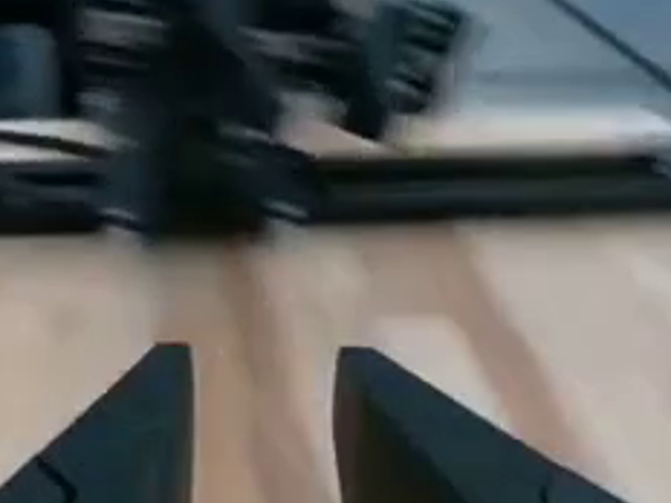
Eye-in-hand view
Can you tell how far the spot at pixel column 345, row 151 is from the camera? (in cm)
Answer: About 71.1cm.
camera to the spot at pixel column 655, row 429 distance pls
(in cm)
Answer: About 50.9cm.
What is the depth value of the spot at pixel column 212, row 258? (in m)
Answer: About 0.602m.
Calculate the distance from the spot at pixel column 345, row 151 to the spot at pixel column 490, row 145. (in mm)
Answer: About 115mm.
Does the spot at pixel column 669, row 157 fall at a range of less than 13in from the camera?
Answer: No.
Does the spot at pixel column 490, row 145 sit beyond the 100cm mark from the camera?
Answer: No.
